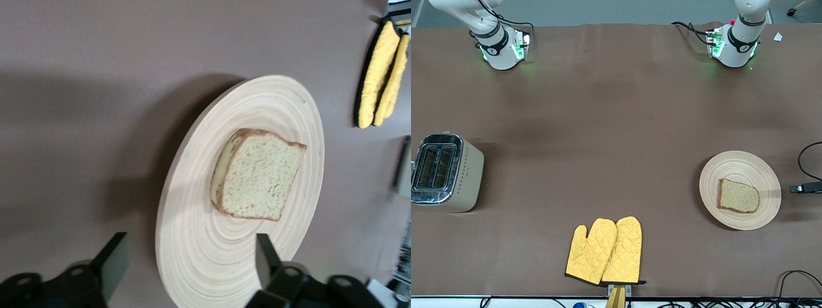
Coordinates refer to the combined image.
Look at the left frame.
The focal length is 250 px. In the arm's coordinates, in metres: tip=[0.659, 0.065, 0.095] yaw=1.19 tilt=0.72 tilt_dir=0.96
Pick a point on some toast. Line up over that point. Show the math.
Toast: at (257, 176)
Where the gripper would land: (130, 205)
Gap right in the image ≈ 0.145 m
Gap up in the image ≈ 0.003 m
Image right, in the arm's axes = (cos(yaw), sin(yaw)) = (cos(1.19), sin(1.19)) = (0.372, 0.928)
Image up, in the arm's axes = (-sin(yaw), cos(yaw)) = (-0.928, 0.372)
Move = gap right · image right + gap up · image up = 0.145 · (0.372, 0.928) + 0.003 · (-0.928, 0.372) = (0.051, 0.136) m
Target = tip + move = (0.659, 0.065) + (0.051, 0.136) = (0.710, 0.201) m
Distance to move = √(0.051² + 0.136²) = 0.145 m
Lined up before the move (within 0.02 m)? 0.145 ≥ 0.02, so no
